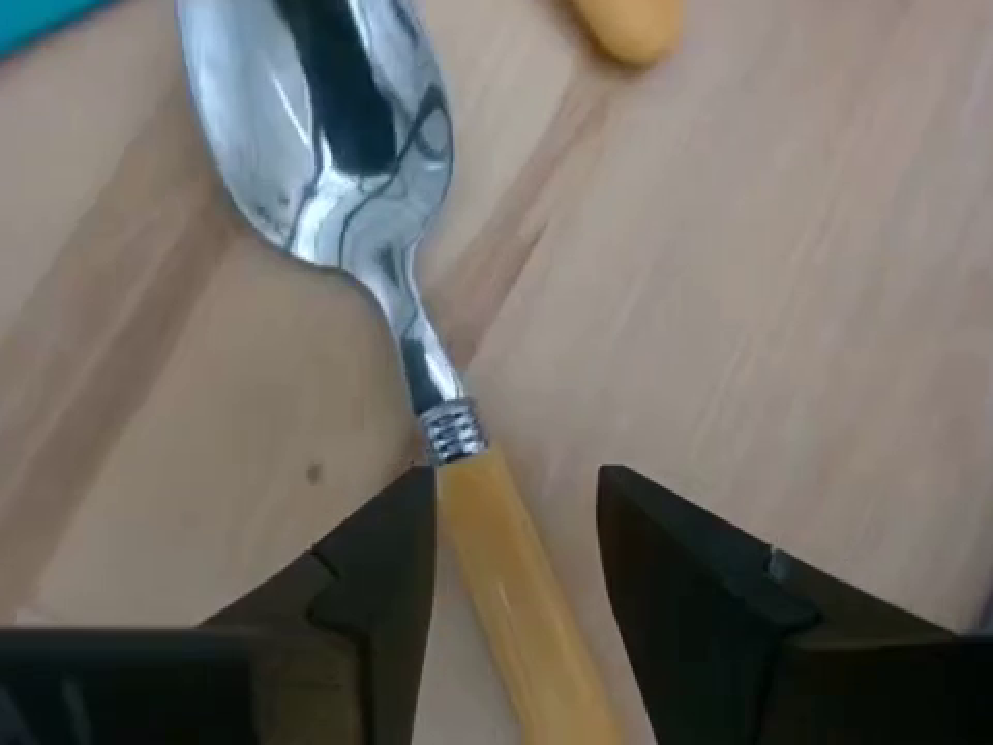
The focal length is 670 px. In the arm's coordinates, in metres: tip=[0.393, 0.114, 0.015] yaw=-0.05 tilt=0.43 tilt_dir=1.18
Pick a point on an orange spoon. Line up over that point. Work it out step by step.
Orange spoon: at (406, 352)
Where the gripper would land: (501, 483)
Error right in the picture ≈ -0.017 m
Error up in the picture ≈ 0.023 m
Picture right, in the arm's axes = (cos(yaw), sin(yaw)) = (cos(-0.05), sin(-0.05)) = (0.999, -0.050)
Picture up, in the arm's axes = (-sin(yaw), cos(yaw)) = (0.050, 0.999)
Move = error right · picture right + error up · picture up = -0.017 · (0.999, -0.050) + 0.023 · (0.050, 0.999) = (-0.016, 0.024) m
Target = tip + move = (0.393, 0.114) + (-0.016, 0.024) = (0.377, 0.138) m
Distance to move = √((-0.016)² + 0.024²) = 0.029 m
Lined up before the move (within 0.02 m)? 0.029 ≥ 0.02, so no
